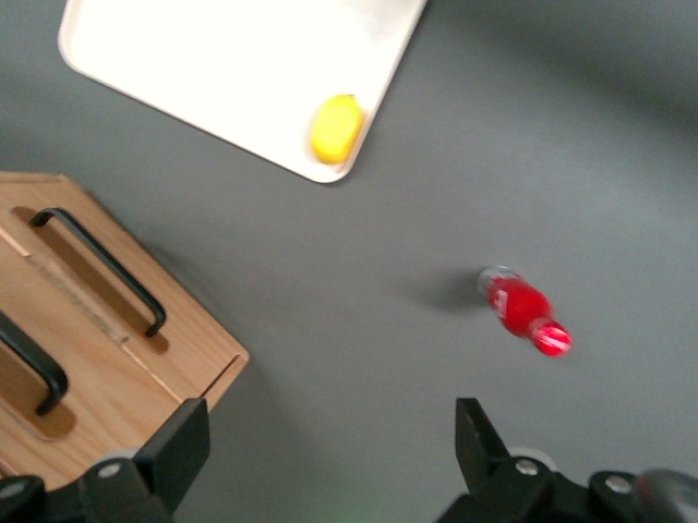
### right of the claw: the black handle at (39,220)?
No.

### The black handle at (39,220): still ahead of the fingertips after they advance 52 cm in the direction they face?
No.

